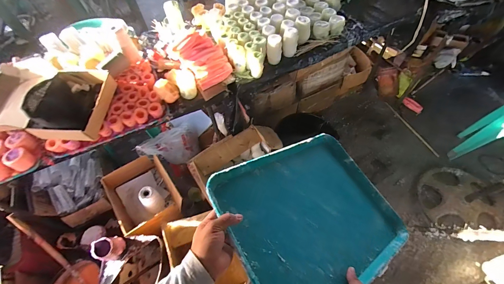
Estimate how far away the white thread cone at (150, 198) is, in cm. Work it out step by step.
Edges: (141, 188), (161, 211)
True size ≈ 15.7 cm
Size in the image = sqrt((161 - 141)^2 + (211 - 188)^2) = 30 px
Focal length ≈ 240 px
Depth = focal length * true size / size in the image = 240 * 15.7 / 30 = 125.6 cm
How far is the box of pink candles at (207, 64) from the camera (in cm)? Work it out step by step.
Edges: (186, 34), (224, 90)
True size ≈ 29.0 cm
Size in the image = sqrt((224 - 186)^2 + (90 - 34)^2) = 68 px
Depth = focal length * true size / size in the image = 240 * 29.0 / 68 = 102.4 cm
